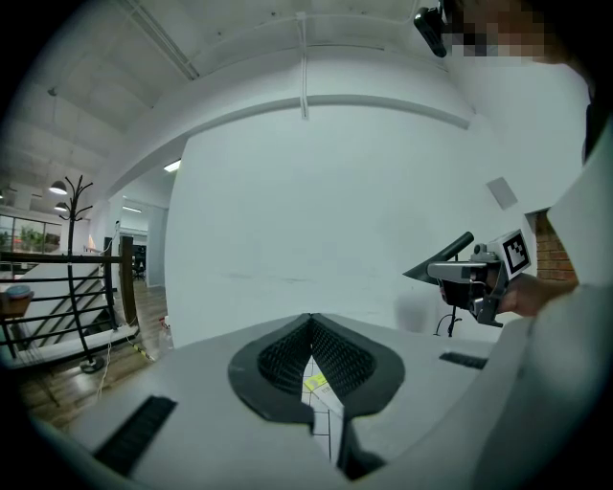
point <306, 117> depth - 0.74 metres
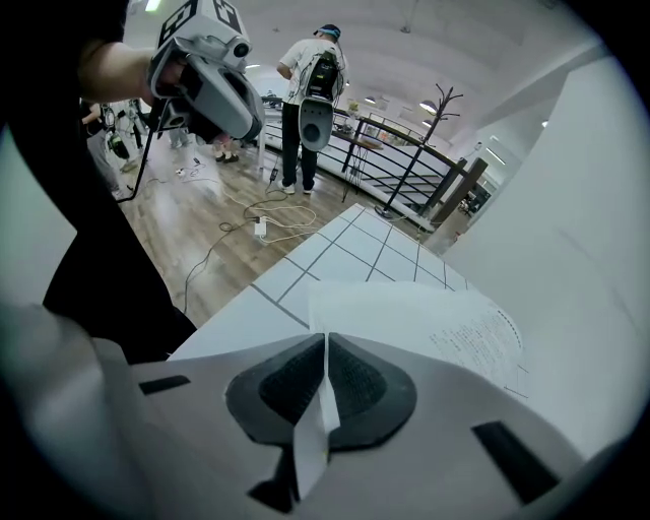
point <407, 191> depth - 2.08 metres
